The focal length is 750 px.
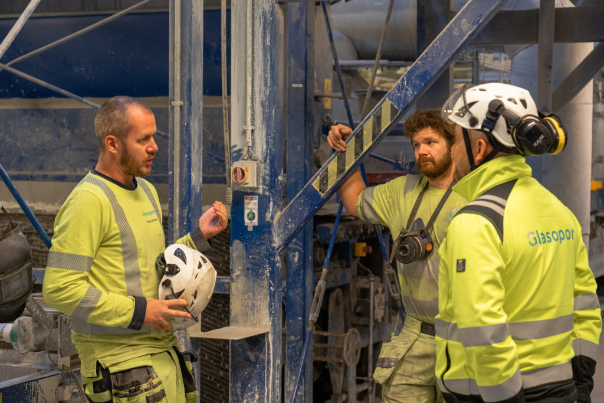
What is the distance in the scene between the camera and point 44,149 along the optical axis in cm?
660

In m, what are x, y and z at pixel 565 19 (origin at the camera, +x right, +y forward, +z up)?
(2.14, 6.10, 1.48)

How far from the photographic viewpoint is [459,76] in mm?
19391

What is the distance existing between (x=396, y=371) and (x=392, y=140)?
6.28 metres

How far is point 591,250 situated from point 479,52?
7610mm

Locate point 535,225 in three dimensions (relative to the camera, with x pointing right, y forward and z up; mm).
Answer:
(753, 2430, -78)

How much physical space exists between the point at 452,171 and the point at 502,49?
9.92m

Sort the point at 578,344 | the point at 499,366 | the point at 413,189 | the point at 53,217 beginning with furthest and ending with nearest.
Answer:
the point at 53,217 > the point at 413,189 > the point at 578,344 > the point at 499,366

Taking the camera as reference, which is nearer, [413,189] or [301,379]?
[413,189]

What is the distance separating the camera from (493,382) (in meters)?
2.28

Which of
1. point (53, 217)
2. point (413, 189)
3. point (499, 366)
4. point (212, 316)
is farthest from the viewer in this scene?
point (53, 217)

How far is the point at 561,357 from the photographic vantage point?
250 cm

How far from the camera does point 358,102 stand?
999cm

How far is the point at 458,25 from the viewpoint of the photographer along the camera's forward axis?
3.15 meters

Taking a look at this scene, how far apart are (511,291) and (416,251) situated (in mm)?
971

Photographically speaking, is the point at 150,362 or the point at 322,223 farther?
the point at 322,223

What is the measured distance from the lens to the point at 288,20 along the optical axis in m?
4.22

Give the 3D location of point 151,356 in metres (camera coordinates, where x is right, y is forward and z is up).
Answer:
(-0.60, 3.01, -0.62)

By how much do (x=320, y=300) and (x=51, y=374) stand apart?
1.57m

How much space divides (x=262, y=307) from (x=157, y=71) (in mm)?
2994

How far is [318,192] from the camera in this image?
3602 millimetres

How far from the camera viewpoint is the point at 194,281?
3.07m

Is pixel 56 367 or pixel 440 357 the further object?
pixel 56 367
